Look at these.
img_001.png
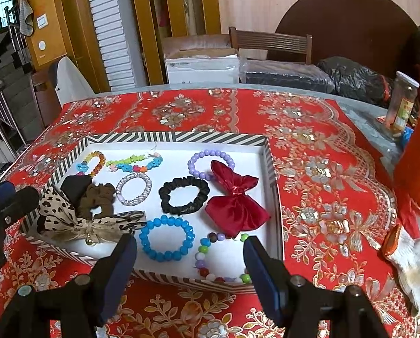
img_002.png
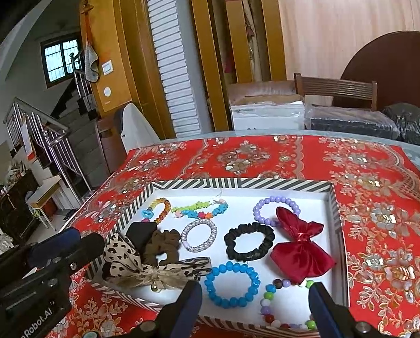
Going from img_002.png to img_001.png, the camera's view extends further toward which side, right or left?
right
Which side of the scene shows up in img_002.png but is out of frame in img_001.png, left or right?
left
